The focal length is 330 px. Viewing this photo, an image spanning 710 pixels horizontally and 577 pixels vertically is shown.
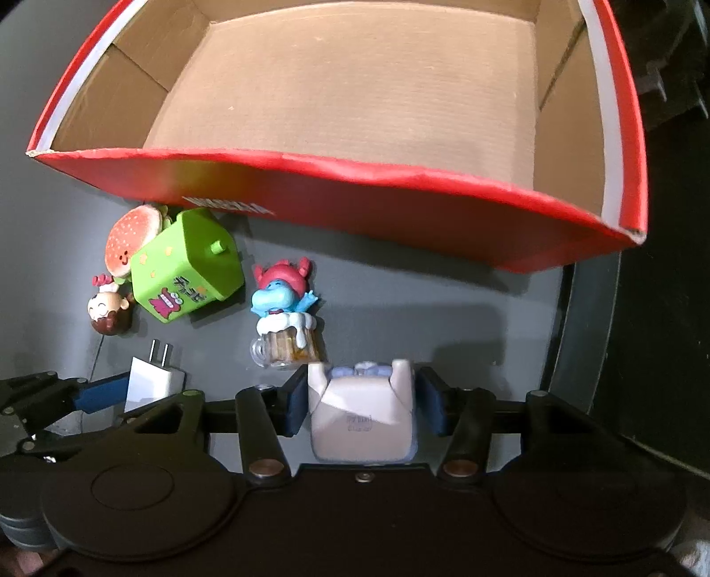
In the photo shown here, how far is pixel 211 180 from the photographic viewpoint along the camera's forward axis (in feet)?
0.361

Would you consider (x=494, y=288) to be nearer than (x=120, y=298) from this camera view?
Yes

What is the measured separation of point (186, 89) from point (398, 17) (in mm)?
190

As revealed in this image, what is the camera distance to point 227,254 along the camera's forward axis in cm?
18.0

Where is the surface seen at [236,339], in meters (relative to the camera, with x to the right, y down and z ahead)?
(-0.075, 0.027, 0.187)

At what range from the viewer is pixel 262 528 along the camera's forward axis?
0.135 feet

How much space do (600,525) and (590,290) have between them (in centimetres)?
15.0

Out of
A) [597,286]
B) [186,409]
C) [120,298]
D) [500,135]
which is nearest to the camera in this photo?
[186,409]

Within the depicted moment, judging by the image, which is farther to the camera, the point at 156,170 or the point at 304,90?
the point at 304,90

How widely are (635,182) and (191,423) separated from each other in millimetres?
132

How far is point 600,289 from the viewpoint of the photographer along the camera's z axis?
15.0cm

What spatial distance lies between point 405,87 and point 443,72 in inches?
1.17

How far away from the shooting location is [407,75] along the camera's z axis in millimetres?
186

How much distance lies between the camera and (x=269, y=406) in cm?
9.8

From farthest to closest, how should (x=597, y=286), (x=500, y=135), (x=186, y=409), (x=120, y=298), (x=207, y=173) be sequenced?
(x=120, y=298)
(x=500, y=135)
(x=597, y=286)
(x=207, y=173)
(x=186, y=409)

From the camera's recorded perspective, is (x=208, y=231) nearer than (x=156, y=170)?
No

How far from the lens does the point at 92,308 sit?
180 mm

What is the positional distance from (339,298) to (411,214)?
0.086 m

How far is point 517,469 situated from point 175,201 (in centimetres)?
21.0

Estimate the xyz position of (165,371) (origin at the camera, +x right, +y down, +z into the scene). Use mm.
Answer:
(-120, 47, 172)

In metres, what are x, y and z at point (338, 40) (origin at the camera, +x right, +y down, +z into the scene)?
(-0.019, -0.193, 0.198)

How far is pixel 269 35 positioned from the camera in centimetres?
21.3

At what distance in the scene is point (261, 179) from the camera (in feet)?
0.319
